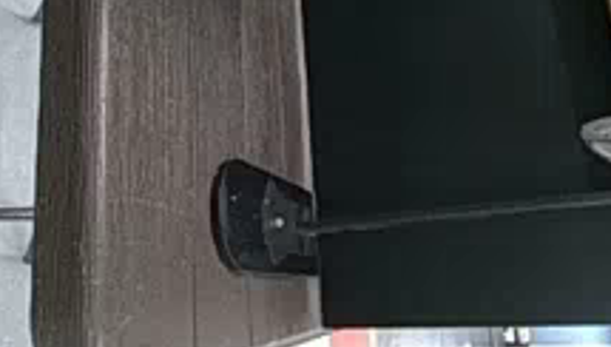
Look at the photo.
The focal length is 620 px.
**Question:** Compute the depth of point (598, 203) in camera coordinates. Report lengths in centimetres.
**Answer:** 44.7

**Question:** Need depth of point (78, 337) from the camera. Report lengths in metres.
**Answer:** 0.257

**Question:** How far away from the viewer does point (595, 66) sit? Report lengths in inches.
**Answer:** 19.6

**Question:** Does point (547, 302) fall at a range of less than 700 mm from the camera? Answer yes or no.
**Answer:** yes

